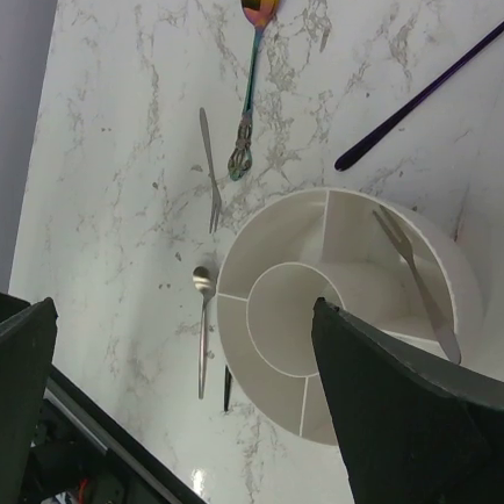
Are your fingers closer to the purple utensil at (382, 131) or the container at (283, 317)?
the container

